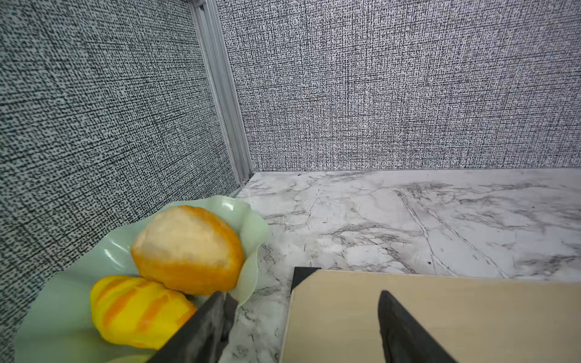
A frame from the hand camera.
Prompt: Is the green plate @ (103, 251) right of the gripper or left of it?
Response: Left.

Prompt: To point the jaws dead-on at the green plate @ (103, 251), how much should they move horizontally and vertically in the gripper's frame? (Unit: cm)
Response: Left 24.0 centimetres, down 9.6 centimetres.

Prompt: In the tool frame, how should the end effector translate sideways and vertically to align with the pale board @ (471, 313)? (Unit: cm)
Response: Right 16.8 centimetres, down 10.2 centimetres.

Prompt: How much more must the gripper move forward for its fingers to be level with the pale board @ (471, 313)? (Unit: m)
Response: Roughly 0.058 metres.

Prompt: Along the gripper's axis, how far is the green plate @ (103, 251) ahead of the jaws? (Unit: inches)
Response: Roughly 5.0 inches.

